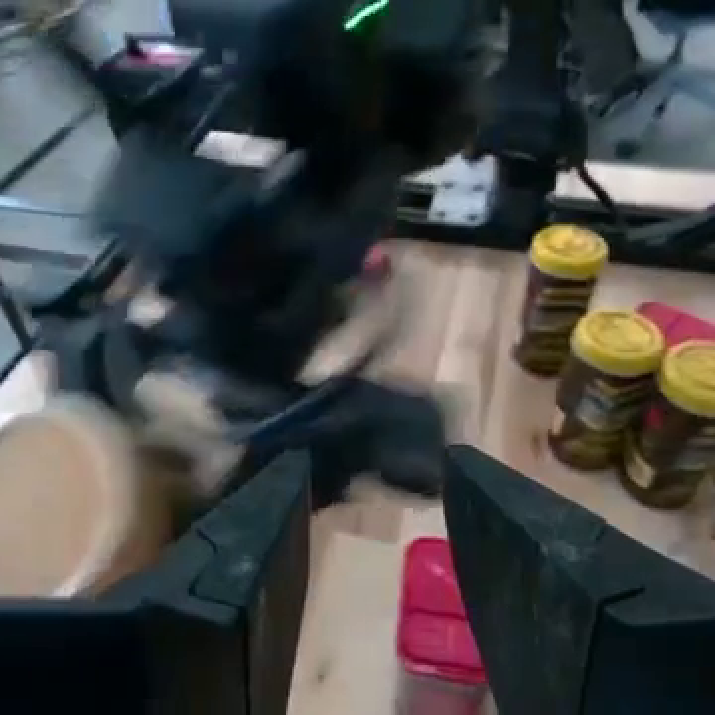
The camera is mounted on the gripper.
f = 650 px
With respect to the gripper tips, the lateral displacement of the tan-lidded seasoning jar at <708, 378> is 19.7 cm right.
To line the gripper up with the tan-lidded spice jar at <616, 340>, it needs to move 15.9 cm right.
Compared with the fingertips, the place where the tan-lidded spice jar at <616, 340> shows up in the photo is higher.
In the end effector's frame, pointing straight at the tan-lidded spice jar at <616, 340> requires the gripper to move down.
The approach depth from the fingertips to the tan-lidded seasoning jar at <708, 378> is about 22.6 cm.
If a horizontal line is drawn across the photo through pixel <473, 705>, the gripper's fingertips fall above it.
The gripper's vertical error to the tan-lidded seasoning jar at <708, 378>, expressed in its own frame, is 7.0 cm down.
